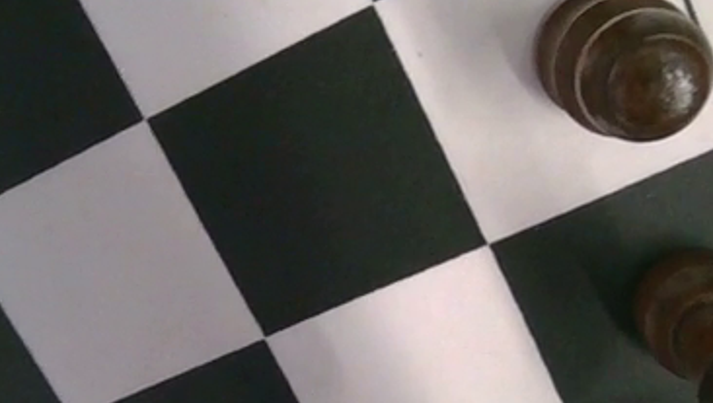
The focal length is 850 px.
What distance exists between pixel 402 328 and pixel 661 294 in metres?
0.037

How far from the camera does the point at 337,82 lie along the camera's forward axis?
0.388 feet

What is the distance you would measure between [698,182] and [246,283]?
66 mm

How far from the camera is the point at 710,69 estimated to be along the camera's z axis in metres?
0.073

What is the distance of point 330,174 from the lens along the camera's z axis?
0.121 m

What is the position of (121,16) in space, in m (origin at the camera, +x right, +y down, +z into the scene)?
(-0.033, -0.026, 0.120)

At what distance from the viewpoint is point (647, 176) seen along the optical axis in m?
0.115

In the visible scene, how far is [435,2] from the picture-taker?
114mm

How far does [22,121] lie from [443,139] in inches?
2.45

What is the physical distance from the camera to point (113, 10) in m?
0.120

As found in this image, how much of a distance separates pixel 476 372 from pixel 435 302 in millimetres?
13

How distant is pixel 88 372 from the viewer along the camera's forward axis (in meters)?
0.134

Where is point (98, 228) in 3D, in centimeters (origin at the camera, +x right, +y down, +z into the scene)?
(-3.9, 0.4, 12.8)

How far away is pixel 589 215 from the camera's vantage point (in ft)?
0.386

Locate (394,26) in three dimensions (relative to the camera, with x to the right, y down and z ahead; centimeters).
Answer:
(0.5, -2.3, 11.6)

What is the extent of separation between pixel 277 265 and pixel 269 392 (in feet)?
0.068

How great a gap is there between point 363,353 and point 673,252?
4.7 centimetres

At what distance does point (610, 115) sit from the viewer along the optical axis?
0.251 ft
